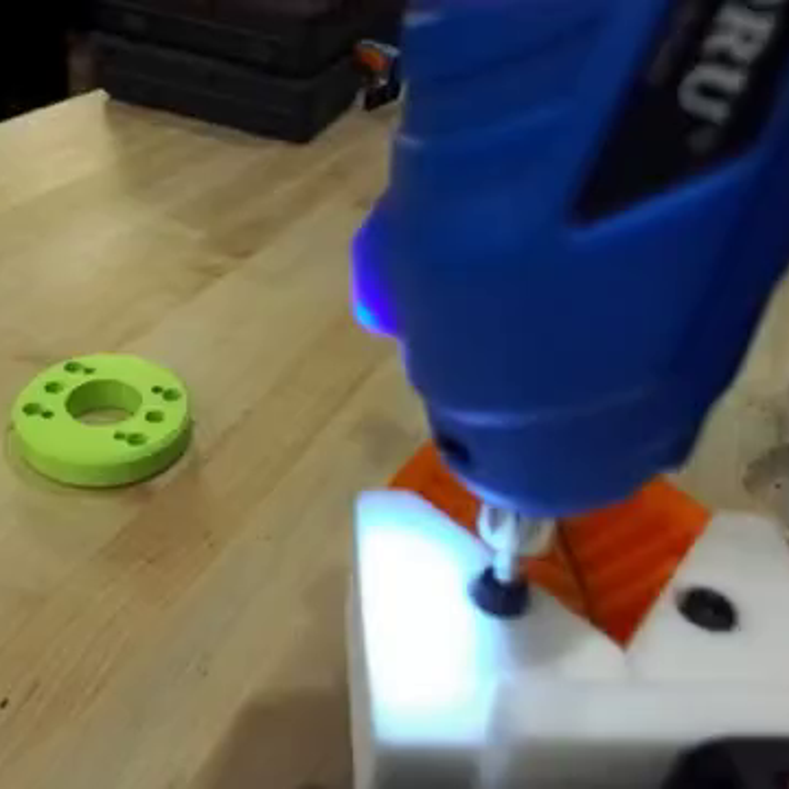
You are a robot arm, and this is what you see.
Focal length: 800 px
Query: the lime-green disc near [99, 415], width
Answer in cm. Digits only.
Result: 8.8
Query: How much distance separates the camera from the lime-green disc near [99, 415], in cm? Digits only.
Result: 43.0
